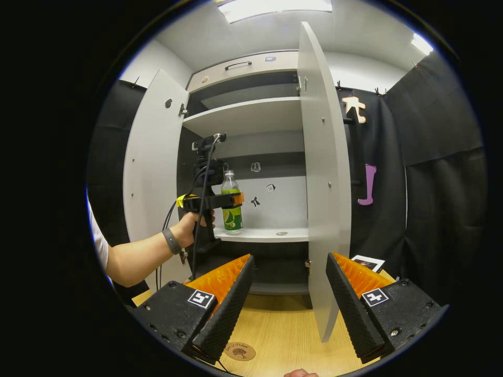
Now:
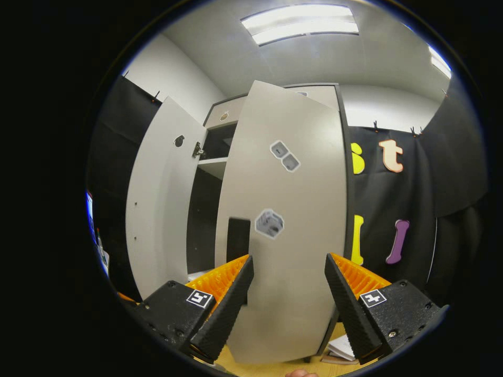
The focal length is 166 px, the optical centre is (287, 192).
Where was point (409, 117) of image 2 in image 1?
[373, 79]
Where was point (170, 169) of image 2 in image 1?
[161, 127]
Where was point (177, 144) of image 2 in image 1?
[167, 106]
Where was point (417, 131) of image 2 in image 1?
[382, 91]
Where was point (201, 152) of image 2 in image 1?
[185, 111]
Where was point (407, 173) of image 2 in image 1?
[371, 126]
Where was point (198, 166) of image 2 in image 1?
[183, 124]
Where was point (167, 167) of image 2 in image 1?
[159, 126]
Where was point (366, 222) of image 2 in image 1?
hidden
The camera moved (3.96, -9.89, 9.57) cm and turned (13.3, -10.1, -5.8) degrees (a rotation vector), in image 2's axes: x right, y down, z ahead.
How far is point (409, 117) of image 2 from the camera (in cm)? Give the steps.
Same point in image 1: (373, 79)
Lens distortion: too large to triangulate
Depth by eye ≈ 102.4 cm
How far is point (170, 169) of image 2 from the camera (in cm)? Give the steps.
Same point in image 1: (161, 127)
Lens distortion: too large to triangulate
Depth by eye ≈ 41.3 cm
